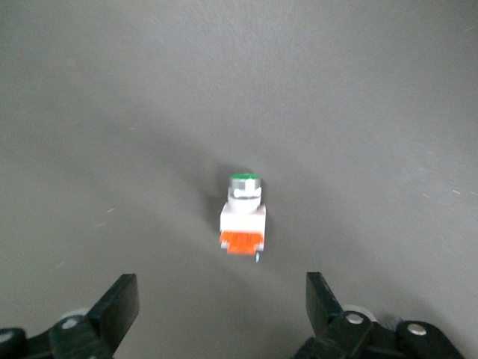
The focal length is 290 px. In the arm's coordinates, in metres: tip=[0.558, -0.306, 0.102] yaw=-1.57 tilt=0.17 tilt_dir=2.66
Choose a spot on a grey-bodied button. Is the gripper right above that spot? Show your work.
Grey-bodied button: at (244, 217)
Going straight down, the gripper lands at: (236, 235)
Gap right in the image ≈ 0.007 m
Gap up in the image ≈ 0.015 m
Image right, in the arm's axes = (cos(yaw), sin(yaw)) = (cos(-1.57), sin(-1.57)) = (0.001, -1.000)
Image up, in the arm's axes = (-sin(yaw), cos(yaw)) = (1.000, 0.001)
Move = gap right × image right + gap up × image up = 0.007 × (0.001, -1.000) + 0.015 × (1.000, 0.001) = (0.015, -0.007) m
Goal = tip + move = (0.558, -0.306) + (0.015, -0.007) = (0.573, -0.313) m
Distance to move = √(0.015² + (-0.007)²) = 0.017 m
Lined up (within 0.02 m)? 0.017 < 0.02, so yes
